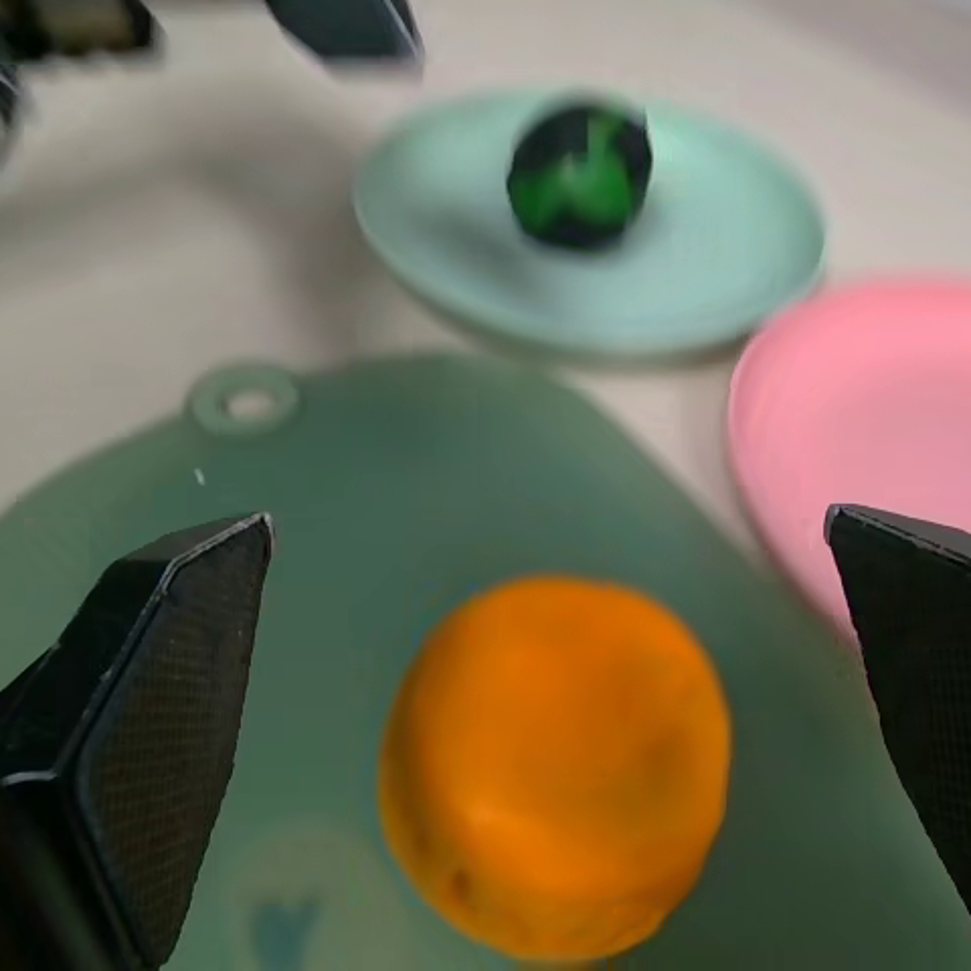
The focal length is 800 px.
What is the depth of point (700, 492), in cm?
25.4
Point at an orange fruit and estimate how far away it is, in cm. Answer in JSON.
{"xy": [557, 820], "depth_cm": 13.6}
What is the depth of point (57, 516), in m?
0.235
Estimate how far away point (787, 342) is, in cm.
29.7
